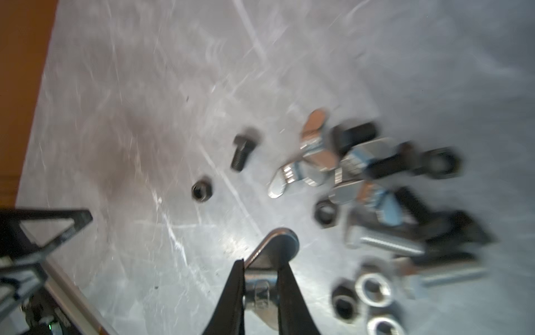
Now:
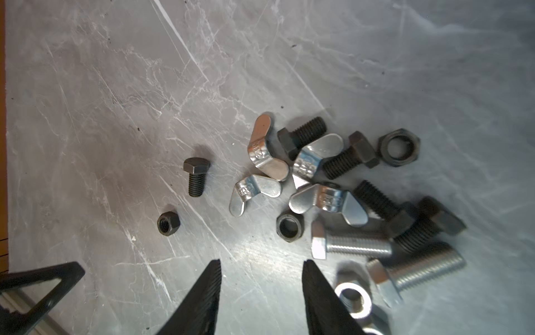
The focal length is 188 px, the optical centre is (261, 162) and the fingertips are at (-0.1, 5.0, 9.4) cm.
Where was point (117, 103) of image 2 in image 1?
[170, 71]
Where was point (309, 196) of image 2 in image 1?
[351, 190]
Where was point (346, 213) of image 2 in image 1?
[383, 212]
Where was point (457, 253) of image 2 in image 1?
[480, 264]
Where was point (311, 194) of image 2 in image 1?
[354, 189]
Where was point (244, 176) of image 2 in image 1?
[289, 161]
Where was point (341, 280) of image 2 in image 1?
[364, 271]
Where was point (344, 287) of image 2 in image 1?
[367, 277]
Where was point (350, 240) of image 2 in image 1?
[384, 236]
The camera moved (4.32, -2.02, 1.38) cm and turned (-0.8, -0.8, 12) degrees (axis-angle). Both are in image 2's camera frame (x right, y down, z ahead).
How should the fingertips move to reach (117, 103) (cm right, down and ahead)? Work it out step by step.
Match in image 1: (170, 71)
Lens distortion: small
With the camera's turn undone = (170, 71) rotated by (0.8, 0.8, -12) degrees = (156, 89)
Parallax in x = 156 − 117 = 39 px
Pixels from centre = 156 − 261 = -105 px
Depth = (focal length × move right − pixels from centre × move ahead) ÷ parallax = (188 × 4.32 − (-105) × 1.38) ÷ 39 = (812.16 − (-144.9)) ÷ 39 = 957.06 ÷ 39 = 24.5 cm
Right of the camera ≈ -18.8 cm
Down from the camera ≈ -7.2 cm
From the fingertips = (right, down, depth) − fingertips = (-18.8, -7.2, 24.5) − (-0.1, 5.0, 9.4) = (-18.7, -12.2, 15.1) cm
Between the fingers? no
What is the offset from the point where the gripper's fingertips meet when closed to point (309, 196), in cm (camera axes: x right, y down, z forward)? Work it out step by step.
Match in image 1: (351, 190)
Lens distortion: small
With the camera's turn undone = (351, 190) rotated by (0.8, 0.8, -12) degrees = (358, 168)
Parallax in x = 358 − 309 = 49 px
Pixels from centre = 358 − 261 = 97 px
Depth = (focal length × move right − pixels from centre × move ahead) ÷ parallax = (188 × 4.32 − 97 × 1.38) ÷ 49 = (812.16 − 133.86) ÷ 49 = 678.3 ÷ 49 = 13.8 cm
Right of the camera ≈ 3.5 cm
Down from the camera ≈ 2.3 cm
From the fingertips = (right, down, depth) − fingertips = (3.5, 2.3, 13.8) − (-0.1, 5.0, 9.4) = (3.6, -2.7, 4.4) cm
Between the fingers? no
